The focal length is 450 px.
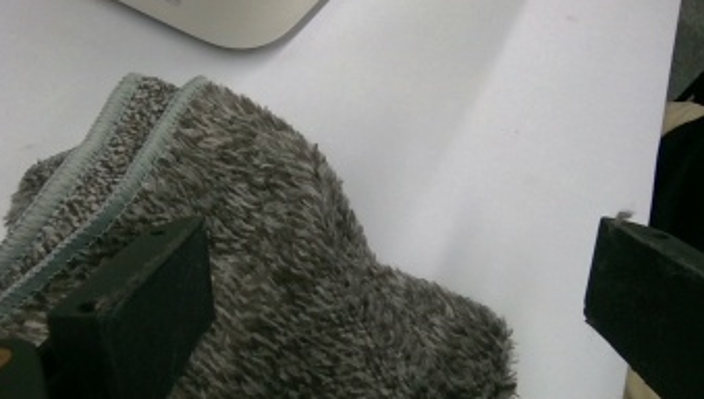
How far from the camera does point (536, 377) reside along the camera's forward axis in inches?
6.33

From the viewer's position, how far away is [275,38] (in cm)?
22.7

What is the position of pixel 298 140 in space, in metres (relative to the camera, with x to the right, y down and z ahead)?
(-0.017, -0.019, 0.145)

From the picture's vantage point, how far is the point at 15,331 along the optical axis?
0.112 m

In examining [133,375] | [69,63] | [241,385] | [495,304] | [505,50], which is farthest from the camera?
[505,50]

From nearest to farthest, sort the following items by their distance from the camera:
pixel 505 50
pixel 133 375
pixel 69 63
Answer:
pixel 133 375
pixel 69 63
pixel 505 50

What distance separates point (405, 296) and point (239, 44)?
0.151 metres

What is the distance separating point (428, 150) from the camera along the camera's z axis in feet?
0.672

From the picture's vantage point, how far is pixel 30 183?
15.8cm

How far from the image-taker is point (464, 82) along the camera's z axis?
22.6 centimetres

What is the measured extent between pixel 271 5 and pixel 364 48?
5.3cm

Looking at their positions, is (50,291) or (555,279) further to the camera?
(555,279)

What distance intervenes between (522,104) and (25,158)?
0.739 feet

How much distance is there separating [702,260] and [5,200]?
0.737 ft

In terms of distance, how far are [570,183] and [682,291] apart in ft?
0.455

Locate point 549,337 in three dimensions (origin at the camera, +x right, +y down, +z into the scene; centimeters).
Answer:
(7.5, 5.2, 16.8)

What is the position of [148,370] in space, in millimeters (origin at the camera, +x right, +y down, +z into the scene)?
(-31, 26, 69)

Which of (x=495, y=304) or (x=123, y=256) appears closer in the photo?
(x=123, y=256)

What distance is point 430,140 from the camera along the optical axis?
207 mm

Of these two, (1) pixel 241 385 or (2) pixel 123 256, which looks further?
(1) pixel 241 385

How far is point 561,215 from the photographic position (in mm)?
193

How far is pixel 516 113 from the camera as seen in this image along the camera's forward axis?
219 millimetres

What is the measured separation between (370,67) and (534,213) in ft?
0.345
